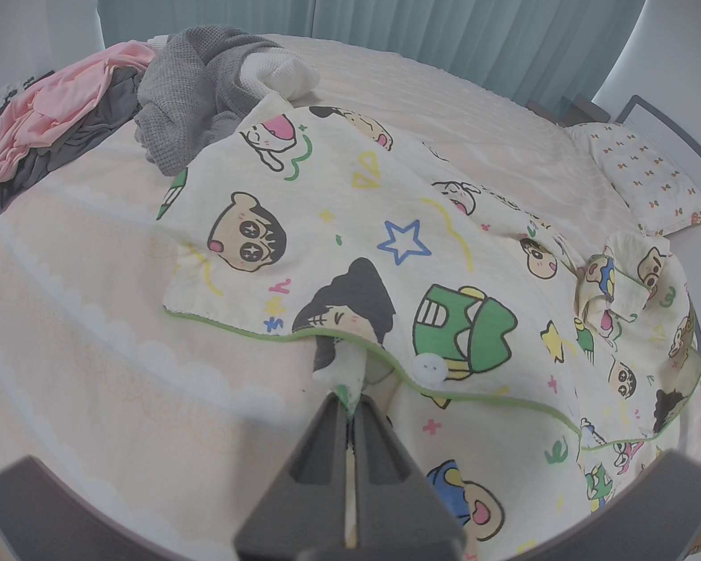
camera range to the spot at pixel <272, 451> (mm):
80
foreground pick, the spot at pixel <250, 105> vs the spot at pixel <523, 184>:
spot at pixel <250, 105>
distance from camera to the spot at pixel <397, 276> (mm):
112
